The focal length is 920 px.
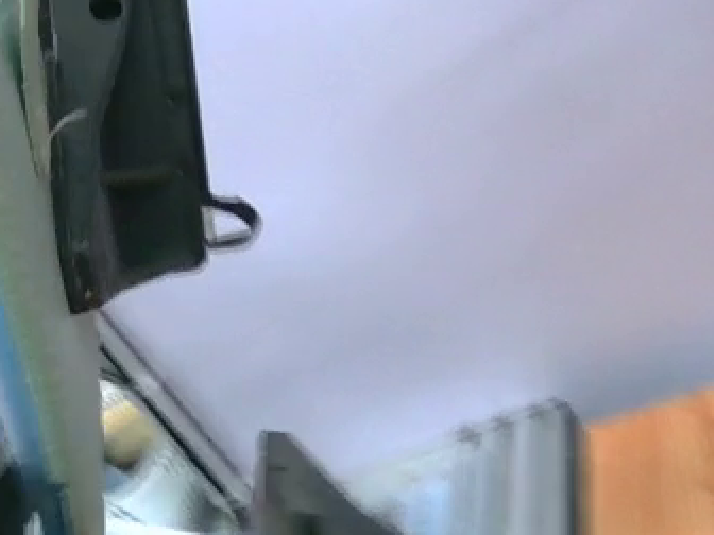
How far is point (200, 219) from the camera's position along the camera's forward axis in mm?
231

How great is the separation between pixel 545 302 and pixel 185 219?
0.506 m

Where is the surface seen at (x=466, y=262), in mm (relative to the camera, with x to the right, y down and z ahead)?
(76, -3, 695)

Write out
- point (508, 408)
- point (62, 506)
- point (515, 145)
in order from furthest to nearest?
point (508, 408)
point (515, 145)
point (62, 506)

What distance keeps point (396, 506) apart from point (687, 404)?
22.8 centimetres

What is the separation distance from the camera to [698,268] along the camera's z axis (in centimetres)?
66.2

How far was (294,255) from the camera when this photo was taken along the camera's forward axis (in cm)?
71.7

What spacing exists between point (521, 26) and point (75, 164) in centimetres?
47.4

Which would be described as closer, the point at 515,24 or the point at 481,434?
the point at 515,24

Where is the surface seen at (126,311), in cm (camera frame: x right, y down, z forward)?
(-19.8, 3.7, 76.6)

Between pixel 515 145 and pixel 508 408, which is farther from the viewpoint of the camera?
pixel 508 408

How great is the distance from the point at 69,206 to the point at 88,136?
0.087 ft

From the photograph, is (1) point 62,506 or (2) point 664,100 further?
(2) point 664,100

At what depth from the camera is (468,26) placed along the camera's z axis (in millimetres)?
612

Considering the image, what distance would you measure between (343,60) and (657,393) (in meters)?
0.335

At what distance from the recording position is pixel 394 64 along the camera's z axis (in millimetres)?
632

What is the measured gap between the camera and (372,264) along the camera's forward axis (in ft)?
2.325

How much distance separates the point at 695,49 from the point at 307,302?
316 mm

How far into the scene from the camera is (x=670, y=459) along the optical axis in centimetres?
63.8

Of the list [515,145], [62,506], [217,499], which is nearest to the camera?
[62,506]

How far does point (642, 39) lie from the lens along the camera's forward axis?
1.967ft

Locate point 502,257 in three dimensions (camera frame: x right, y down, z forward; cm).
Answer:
(10.0, -0.6, 68.8)

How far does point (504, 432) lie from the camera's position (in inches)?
29.88
